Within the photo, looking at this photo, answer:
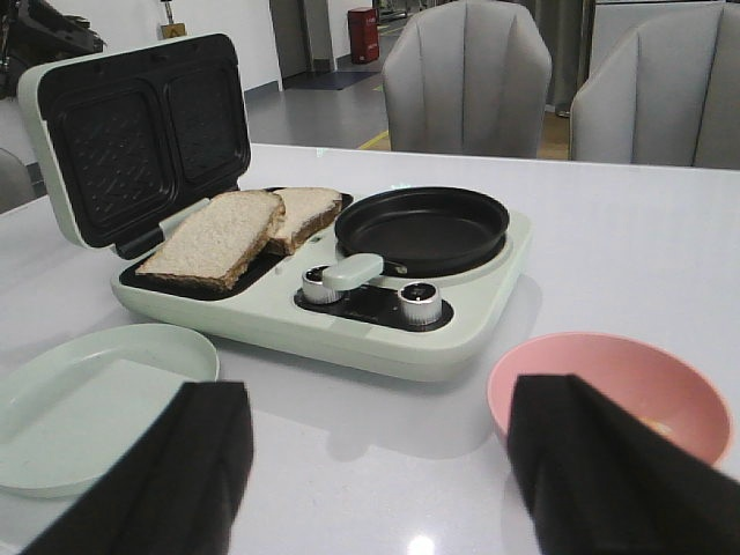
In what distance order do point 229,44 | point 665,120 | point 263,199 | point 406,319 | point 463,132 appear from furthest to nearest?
point 463,132
point 665,120
point 229,44
point 263,199
point 406,319

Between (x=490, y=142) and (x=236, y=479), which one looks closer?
(x=236, y=479)

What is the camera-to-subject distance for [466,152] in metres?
1.834

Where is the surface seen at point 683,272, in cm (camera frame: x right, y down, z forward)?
(31.0, 0.8, 56.2)

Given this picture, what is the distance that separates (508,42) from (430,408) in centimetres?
148.6

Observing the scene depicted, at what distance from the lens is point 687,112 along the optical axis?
1172mm

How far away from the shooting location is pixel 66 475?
0.393 meters

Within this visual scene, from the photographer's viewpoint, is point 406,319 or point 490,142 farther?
point 490,142

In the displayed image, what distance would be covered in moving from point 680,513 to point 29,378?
1.713ft

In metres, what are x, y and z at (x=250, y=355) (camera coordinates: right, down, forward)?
(-0.102, 0.080, 0.499)

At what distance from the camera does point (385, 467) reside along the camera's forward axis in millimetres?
379

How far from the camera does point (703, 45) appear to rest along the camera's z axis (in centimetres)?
114.3

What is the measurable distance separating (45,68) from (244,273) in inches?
9.20

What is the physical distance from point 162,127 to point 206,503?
0.575 metres

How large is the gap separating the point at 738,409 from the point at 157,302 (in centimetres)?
45.8

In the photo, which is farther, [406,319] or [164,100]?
[164,100]

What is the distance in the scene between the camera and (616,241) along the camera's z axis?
2.072 feet

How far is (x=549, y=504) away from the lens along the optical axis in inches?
3.36

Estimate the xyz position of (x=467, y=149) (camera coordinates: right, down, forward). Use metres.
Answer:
(0.323, -0.367, 1.828)

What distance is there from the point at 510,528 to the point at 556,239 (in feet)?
1.263

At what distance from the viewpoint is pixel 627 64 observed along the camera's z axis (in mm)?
1173

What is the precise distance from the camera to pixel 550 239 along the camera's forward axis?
2.124ft

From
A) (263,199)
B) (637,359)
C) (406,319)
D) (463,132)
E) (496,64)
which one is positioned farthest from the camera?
(463,132)
